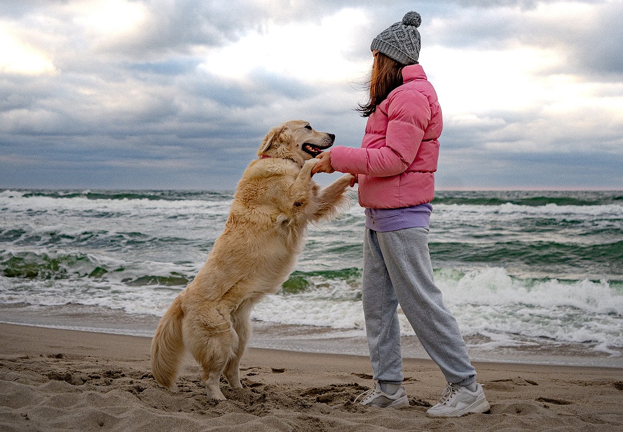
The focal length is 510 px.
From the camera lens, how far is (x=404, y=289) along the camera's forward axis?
340 cm

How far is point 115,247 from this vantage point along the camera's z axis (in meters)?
14.6

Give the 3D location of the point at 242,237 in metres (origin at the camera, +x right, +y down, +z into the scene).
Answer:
(-0.53, 0.16, 3.96)

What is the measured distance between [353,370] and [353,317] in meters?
2.14

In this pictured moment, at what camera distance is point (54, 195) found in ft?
106

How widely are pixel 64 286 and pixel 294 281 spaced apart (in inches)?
172

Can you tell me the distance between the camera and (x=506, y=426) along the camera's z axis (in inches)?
123

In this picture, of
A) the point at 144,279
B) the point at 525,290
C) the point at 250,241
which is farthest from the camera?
the point at 144,279

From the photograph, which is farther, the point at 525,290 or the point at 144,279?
the point at 144,279

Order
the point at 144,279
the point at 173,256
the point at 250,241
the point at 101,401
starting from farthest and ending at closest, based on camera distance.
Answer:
the point at 173,256 → the point at 144,279 → the point at 250,241 → the point at 101,401

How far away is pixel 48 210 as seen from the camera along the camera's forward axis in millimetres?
24750

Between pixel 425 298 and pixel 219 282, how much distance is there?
1.54 metres

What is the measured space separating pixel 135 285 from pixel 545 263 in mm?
9027

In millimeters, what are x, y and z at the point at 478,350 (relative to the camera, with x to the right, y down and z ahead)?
(1934, 1558, 5926)

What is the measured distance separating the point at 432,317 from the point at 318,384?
165cm

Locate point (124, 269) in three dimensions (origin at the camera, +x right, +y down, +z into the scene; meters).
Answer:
(-4.02, 1.14, 11.02)

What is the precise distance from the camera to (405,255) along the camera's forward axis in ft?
11.0

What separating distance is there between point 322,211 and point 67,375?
2.39 m

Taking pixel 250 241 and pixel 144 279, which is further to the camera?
pixel 144 279

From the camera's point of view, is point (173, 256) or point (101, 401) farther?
point (173, 256)

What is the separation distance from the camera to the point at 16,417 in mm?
2857

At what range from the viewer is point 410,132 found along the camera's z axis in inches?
125

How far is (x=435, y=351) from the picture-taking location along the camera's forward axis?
337 centimetres
